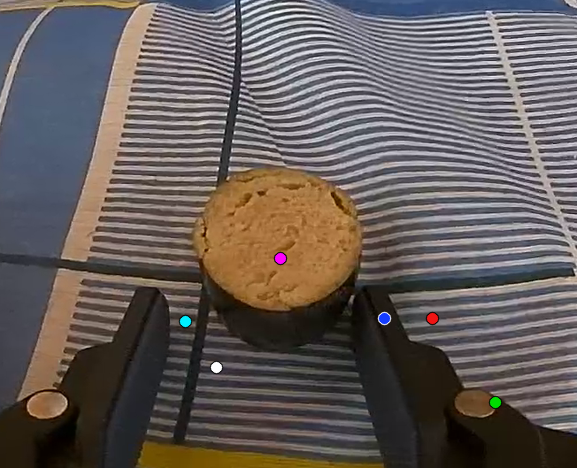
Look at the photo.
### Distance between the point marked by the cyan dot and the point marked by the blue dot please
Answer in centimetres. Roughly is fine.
Roughly 5 centimeters in a straight line.

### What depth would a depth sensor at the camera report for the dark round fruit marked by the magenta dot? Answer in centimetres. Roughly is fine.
11 centimeters.

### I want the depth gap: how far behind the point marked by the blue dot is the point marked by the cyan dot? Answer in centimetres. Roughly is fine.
Roughly 2 centimeters farther from the camera.

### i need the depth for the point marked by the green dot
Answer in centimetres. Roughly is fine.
Estimated at 8 centimeters.

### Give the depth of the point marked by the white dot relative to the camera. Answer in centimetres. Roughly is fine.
About 12 centimeters from the camera.

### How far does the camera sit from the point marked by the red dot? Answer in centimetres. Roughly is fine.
Around 12 centimeters.

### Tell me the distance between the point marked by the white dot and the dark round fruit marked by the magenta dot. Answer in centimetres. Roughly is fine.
Roughly 3 centimeters.

